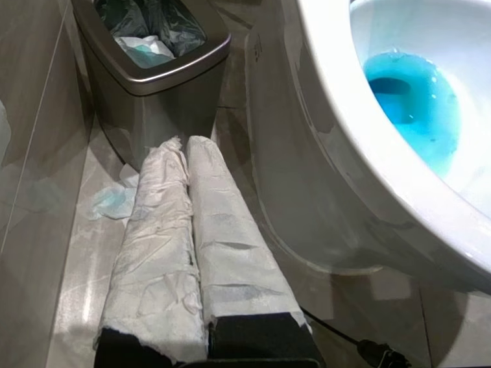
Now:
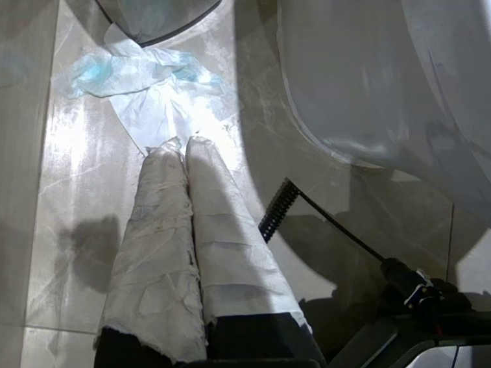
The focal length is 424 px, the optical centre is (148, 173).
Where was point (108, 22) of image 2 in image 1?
[123, 164]
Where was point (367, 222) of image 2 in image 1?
[348, 324]
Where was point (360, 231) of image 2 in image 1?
[343, 332]
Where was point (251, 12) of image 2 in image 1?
[230, 159]
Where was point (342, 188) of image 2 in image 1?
[322, 293]
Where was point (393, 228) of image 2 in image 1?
[373, 329]
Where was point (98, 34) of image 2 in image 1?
[115, 173]
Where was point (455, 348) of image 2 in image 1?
out of view
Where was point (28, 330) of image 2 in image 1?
out of view
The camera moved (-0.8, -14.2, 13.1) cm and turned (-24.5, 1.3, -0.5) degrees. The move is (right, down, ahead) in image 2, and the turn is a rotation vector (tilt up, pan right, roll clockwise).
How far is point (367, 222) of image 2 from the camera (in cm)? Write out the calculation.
Same point in image 1: (348, 324)
Lens distortion: small
Without the rotation = (348, 324) rotated by (24.5, -1.3, 0.5) degrees = (325, 138)
Disparity in y = 138 - 222 = -84 px
Pixels from centre = 138 - 173 = -35 px
Depth = (focal length × move down - pixels from centre × move ahead) / disparity = (424 × (-14.2) - (-35) × 13.1) / (-84) = (-6020.8 - (-458.5)) / (-84) = -5562.3 / (-84) = 66.2 cm
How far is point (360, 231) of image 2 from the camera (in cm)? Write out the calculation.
Same point in image 1: (343, 332)
Lens distortion: small
Without the rotation = (343, 332) rotated by (24.5, -1.3, 0.5) degrees = (319, 145)
Disparity in y = 145 - 231 = -86 px
Pixels from centre = 145 - 173 = -28 px
Depth = (focal length × move down - pixels from centre × move ahead) / disparity = (424 × (-14.2) - (-28) × 13.1) / (-86) = (-6020.8 - (-366.8)) / (-86) = -5654 / (-86) = 65.7 cm
